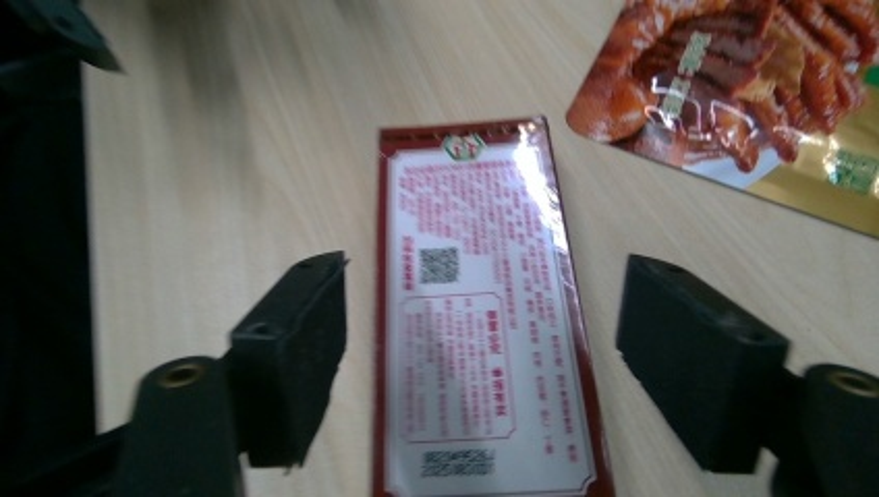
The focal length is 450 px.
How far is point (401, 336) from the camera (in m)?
0.126
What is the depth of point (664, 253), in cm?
15.5
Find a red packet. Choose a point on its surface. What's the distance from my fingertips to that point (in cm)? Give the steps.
Where the fingertips would meet: at (474, 274), depth ≈ 11.2 cm
Red packet: at (490, 417), depth ≈ 11.4 cm
Forward = object depth - fingertip depth = 11.4 - 11.2 = 0.2 cm
Right of the fingertips ≈ 0.4 cm
Down from the fingertips ≈ 3.6 cm
Distance = √(forward² + right² + down²) = √(0.2² + 0.4² + 3.6²) = 3.6 cm
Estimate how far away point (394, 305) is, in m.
0.129
